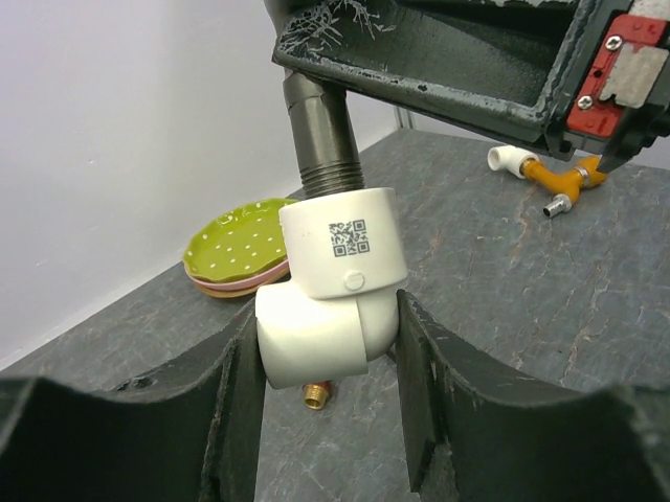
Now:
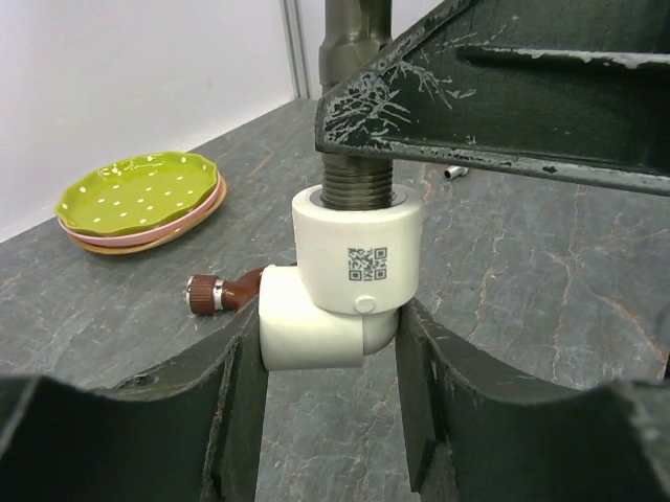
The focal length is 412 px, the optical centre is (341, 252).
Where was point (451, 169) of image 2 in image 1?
[551, 207]
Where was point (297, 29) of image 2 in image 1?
hidden
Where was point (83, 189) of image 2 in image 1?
[205, 236]
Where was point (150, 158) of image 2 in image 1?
[258, 205]
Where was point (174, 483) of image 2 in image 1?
on the gripper
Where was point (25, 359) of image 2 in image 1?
hidden
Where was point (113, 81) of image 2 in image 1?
[230, 138]
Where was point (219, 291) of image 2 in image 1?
hidden
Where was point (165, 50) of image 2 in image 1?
[273, 105]
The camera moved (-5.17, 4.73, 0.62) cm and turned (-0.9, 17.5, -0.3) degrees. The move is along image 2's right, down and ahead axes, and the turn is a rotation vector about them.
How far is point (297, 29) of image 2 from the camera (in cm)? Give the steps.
In image 1: hidden, so can't triangulate
Estimated depth ≈ 81.8 cm
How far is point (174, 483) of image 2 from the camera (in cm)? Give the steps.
In image 1: it moves with the camera, so can't triangulate
Estimated depth ≈ 6.0 cm
